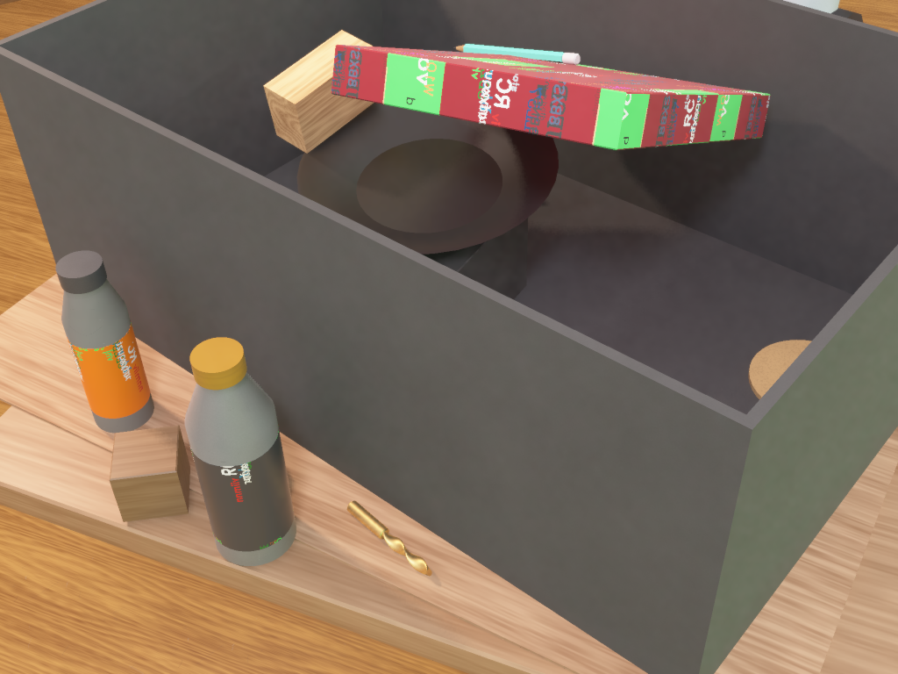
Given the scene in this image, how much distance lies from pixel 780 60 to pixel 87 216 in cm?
52.6

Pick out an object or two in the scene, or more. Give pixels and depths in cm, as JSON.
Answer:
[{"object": "box", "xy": [550, 96], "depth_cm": 65.0}, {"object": "block", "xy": [311, 97], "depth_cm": 82.9}]

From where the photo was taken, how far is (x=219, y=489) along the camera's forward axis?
658mm

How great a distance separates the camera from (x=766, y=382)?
809 mm

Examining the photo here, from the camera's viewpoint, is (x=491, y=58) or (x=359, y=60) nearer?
(x=359, y=60)

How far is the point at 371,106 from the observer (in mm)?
896

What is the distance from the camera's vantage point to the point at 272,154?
104.0 cm

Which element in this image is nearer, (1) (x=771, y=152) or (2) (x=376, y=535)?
(2) (x=376, y=535)

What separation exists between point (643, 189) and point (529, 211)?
0.220 m

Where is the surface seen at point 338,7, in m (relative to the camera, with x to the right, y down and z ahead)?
(-0.102, -0.306, 1.028)

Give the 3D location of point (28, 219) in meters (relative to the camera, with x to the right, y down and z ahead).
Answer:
(-0.839, -0.234, 2.208)

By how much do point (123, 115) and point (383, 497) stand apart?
0.980 feet

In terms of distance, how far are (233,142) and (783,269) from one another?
1.613 ft

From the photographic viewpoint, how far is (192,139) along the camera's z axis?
3.136ft

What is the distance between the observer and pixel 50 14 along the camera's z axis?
2.929 meters

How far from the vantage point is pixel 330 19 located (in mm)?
1025

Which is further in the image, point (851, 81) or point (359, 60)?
point (851, 81)

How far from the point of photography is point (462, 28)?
101.7 centimetres
